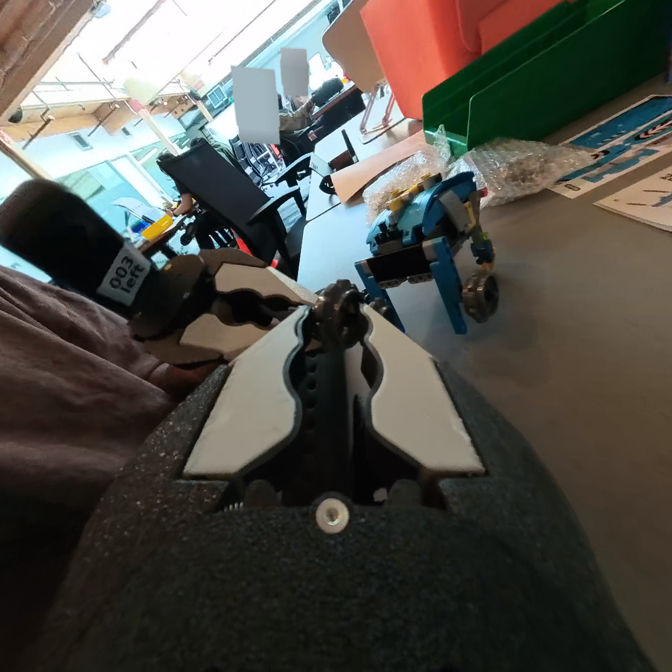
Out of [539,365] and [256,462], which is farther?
[539,365]

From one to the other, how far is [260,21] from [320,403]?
264.45 inches

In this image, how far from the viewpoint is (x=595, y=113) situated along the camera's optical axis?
1.259ft

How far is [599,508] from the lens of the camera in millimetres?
144

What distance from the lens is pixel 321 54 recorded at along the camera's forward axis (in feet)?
14.259

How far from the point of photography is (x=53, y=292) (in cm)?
27.9

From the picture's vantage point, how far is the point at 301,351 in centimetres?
10.4

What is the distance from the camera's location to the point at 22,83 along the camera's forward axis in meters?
3.667

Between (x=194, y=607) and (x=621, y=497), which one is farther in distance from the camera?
(x=621, y=497)

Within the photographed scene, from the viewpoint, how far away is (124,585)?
43 millimetres

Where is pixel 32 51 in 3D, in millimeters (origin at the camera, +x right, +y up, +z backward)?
(-3781, 3541, -3515)

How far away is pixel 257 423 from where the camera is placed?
2.90 inches

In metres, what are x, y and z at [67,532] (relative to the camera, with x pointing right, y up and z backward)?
(-0.173, -0.127, -0.182)

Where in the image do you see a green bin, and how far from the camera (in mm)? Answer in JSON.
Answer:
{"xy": [545, 83], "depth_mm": 361}

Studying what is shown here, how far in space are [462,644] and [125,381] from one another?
30.9 centimetres

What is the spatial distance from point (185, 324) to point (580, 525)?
258mm

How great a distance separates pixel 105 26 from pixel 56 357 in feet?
20.935

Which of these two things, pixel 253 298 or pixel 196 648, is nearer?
pixel 196 648
